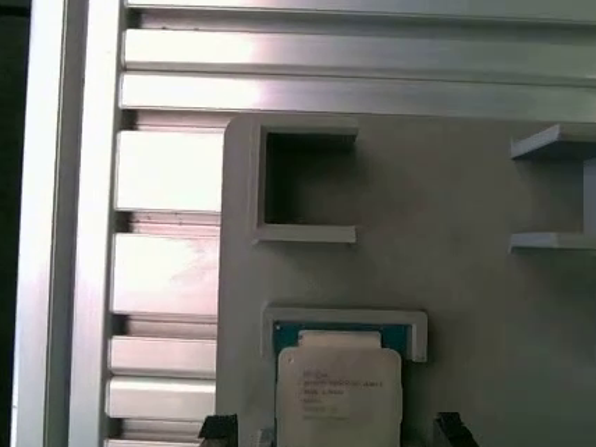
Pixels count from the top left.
Input: In the actual world, point 372,341 is how far from point 382,152? Tell me briefly.
Output: approx 6.9cm
Input: How far does point 579,396 sit from point 529,184? Tell me briefly.
Output: Just about 8.0cm.
Input: Point 259,385 and point 502,305: distance? Tell me briefly.
Output: Looks like 9.4cm.
Input: Estimate the distance between the camera and point 585,320. Answer in a sentence.
Output: I'd say 20.3cm.
Input: Distance of point 382,152 from the lens? Tell me briefly.
Output: 20.6cm or so.
Input: Guess how far point 502,305 is from the lens. Answer in a sentence.
Output: Its depth is about 20.3cm.
Input: Distance of point 579,396 from the lens? Tell me briefly.
Output: Close to 20.2cm.
Input: Is point 529,184 out past 9cm from the camera? True or false?
Output: True.
